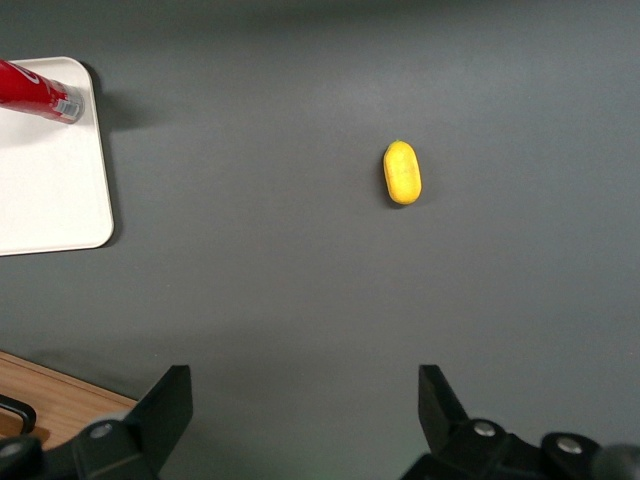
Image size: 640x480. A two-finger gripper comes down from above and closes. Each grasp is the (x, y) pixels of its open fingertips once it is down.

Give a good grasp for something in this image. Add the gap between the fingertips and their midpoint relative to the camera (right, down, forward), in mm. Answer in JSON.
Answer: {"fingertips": [[376, 178], [422, 168]], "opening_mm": 66, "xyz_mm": [105, -94, 541]}

